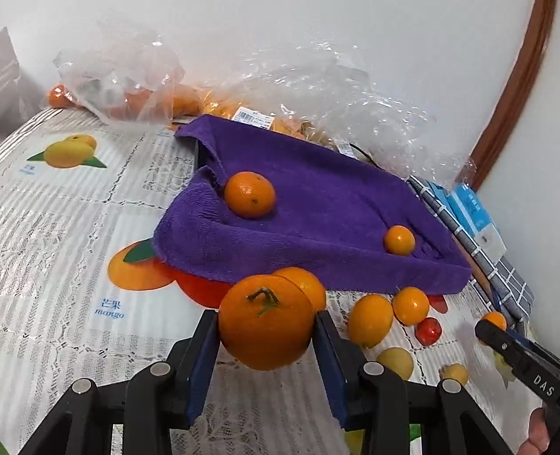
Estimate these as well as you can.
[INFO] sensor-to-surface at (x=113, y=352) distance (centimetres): 11
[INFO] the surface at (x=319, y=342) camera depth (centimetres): 10
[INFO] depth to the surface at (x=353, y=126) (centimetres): 47
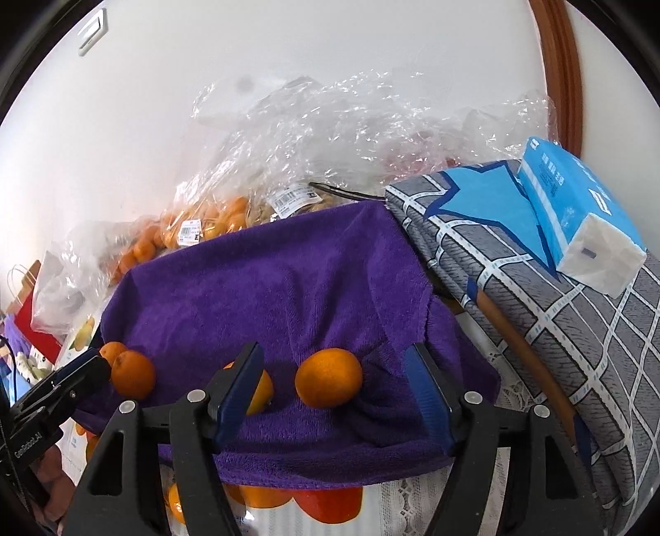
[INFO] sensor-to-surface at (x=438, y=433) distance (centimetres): 7
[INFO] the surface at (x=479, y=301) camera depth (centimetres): 14
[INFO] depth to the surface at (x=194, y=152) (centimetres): 33
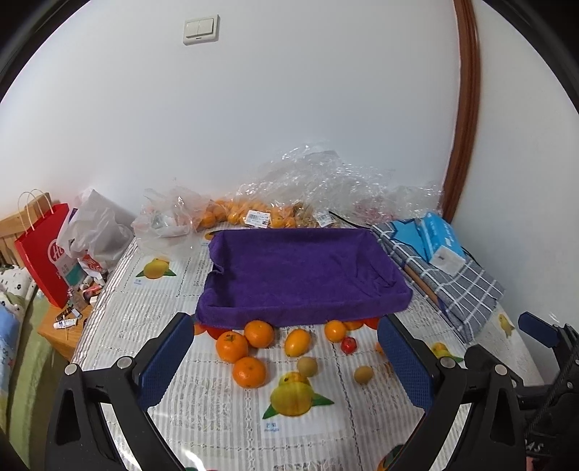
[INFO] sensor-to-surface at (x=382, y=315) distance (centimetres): 34
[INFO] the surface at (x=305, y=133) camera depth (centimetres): 52
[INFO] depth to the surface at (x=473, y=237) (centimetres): 55
